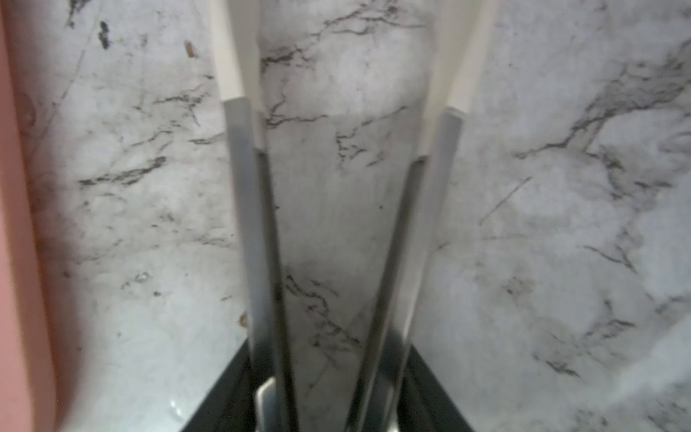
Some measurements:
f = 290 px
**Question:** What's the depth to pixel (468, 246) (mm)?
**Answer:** Roughly 103 mm.

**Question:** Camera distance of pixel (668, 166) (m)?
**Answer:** Roughly 0.106 m.

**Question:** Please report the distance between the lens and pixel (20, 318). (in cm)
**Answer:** Roughly 8.1 cm.

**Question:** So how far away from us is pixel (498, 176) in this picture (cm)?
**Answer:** Roughly 10.3 cm.

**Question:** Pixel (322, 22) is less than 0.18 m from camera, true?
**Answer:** Yep.

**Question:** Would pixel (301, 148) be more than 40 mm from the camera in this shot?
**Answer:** Yep.

